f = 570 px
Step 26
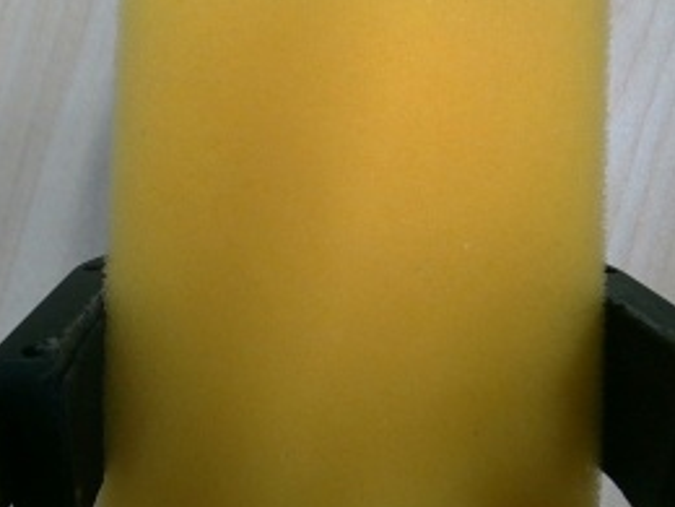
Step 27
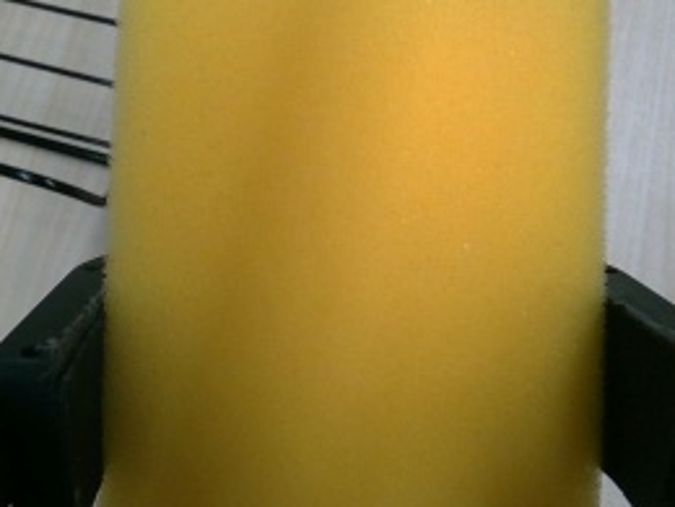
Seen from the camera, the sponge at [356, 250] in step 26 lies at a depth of 7cm.
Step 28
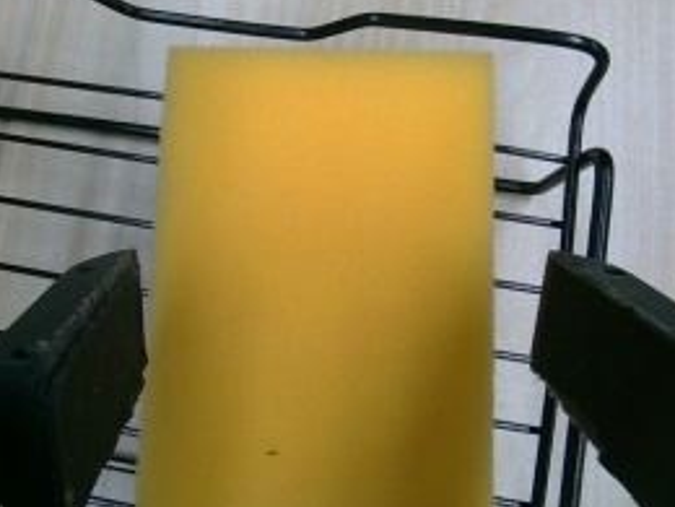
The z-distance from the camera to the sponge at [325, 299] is 11cm.
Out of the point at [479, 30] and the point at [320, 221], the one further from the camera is the point at [479, 30].
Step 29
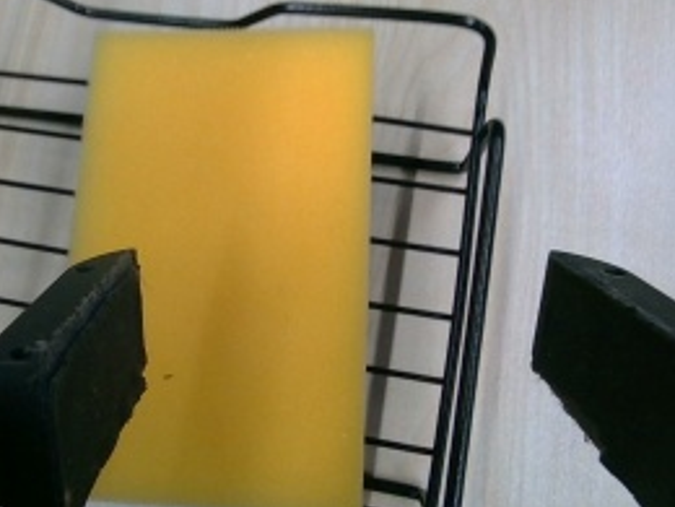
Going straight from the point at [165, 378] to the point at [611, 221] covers 15cm.
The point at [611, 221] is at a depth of 20cm.
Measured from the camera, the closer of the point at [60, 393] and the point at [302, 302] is the point at [60, 393].
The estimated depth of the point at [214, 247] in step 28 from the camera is 11cm.
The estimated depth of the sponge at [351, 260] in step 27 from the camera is 7cm.
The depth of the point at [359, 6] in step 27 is 7cm.
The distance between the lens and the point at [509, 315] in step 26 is 7cm.
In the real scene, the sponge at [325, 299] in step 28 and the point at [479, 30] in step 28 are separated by 8cm, point to point.
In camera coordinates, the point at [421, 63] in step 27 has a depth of 7cm.
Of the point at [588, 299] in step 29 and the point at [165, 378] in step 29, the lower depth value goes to the point at [588, 299] in step 29.
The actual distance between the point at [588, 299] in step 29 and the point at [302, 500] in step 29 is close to 7cm.
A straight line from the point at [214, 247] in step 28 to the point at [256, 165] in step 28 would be 2cm long.
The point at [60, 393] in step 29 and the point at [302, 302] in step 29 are 6cm apart.
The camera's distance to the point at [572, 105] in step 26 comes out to 8cm.
